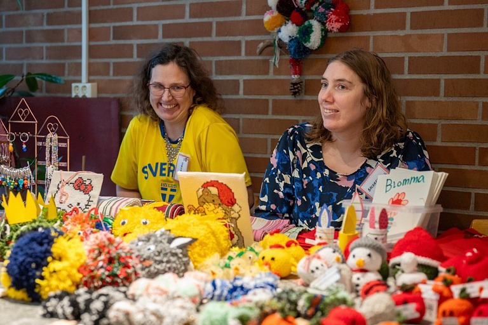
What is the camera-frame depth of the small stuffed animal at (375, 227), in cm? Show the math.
Opposite edges: (384, 207), (381, 244)
Actual size across the view ≈ 10.5 cm
Size in the image = √((384 − 381)² + (244 − 207)²) = 37 px
Focal length ≈ 1150 px
Distance = focal length × actual size / size in the image = 1150 × 10.5 / 37 = 326.4 cm
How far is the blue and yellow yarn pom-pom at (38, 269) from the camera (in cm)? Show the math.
Opposite edges: (4, 261), (85, 261)
Actual size across the view ≈ 22.5 cm
Size in the image = 85 − 4 = 81 px
Distance = focal length × actual size / size in the image = 1150 × 22.5 / 81 = 319.4 cm
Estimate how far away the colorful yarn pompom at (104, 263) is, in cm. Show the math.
Opposite edges: (78, 271), (137, 271)
Actual size across the view ≈ 16.3 cm
Size in the image = 137 − 78 = 59 px
Distance = focal length × actual size / size in the image = 1150 × 16.3 / 59 = 317.7 cm
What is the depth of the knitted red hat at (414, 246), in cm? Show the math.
Opposite edges: (390, 258), (444, 258)
Actual size across the view ≈ 15.6 cm
Size in the image = 444 − 390 = 54 px
Distance = focal length × actual size / size in the image = 1150 × 15.6 / 54 = 332.2 cm
